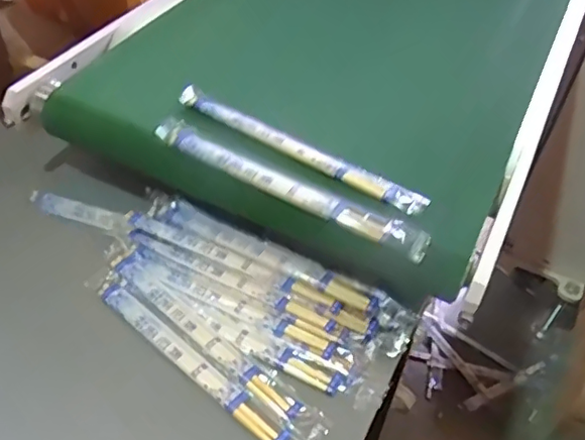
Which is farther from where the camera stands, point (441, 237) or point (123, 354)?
point (441, 237)

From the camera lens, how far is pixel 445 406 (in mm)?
1026

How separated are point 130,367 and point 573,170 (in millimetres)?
701

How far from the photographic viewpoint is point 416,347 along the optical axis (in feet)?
3.561

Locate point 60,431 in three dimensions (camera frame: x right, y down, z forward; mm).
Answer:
(-216, 197, 542)

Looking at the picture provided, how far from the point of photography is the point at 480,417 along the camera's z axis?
1.020 meters

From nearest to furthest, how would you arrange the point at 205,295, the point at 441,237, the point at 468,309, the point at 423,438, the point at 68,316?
the point at 468,309 < the point at 205,295 < the point at 68,316 < the point at 441,237 < the point at 423,438

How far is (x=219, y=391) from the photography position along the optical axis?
41.6 cm

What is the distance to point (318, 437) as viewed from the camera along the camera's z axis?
39.8 centimetres

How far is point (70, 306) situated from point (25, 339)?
4.9 cm

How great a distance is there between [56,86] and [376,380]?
0.376m

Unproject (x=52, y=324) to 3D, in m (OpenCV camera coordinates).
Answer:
(-0.232, 0.101, 0.565)

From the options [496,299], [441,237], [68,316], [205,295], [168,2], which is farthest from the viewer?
[496,299]

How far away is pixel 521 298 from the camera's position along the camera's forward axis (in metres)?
1.171

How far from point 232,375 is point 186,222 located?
0.431 ft

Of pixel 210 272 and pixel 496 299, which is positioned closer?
pixel 210 272

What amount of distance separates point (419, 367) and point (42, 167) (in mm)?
767

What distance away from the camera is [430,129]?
0.702m

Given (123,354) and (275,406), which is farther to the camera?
(123,354)

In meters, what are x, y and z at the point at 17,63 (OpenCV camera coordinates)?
(-0.294, -0.168, 0.623)

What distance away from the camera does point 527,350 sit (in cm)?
119.4

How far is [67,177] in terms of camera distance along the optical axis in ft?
1.855

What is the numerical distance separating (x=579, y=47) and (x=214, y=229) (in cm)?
57.8
